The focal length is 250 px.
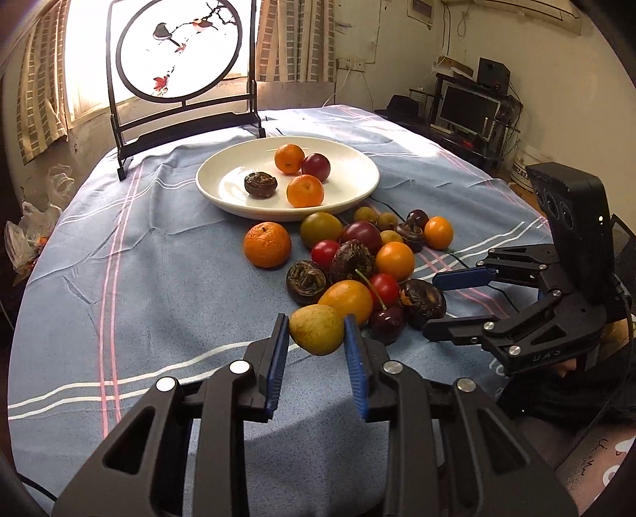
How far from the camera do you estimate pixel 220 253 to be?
0.235 metres

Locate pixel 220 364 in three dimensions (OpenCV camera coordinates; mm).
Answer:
(-67, 73, 152)

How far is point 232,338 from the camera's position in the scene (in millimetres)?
169

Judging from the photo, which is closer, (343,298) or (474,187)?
(343,298)

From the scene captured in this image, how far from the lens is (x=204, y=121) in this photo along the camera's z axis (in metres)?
0.476

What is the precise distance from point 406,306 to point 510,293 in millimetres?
138

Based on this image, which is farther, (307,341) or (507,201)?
(507,201)

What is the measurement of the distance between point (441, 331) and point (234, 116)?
61.3cm

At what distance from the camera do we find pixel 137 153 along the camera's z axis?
419 millimetres

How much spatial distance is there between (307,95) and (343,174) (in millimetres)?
1118

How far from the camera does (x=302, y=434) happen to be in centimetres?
11.3

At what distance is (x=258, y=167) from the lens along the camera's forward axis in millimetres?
372

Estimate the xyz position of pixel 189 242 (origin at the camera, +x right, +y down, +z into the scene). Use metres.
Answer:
(-0.138, -0.020, 0.241)

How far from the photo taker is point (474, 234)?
0.284 meters

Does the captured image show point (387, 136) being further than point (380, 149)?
Yes

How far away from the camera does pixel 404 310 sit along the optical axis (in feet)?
0.570

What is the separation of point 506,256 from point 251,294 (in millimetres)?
236
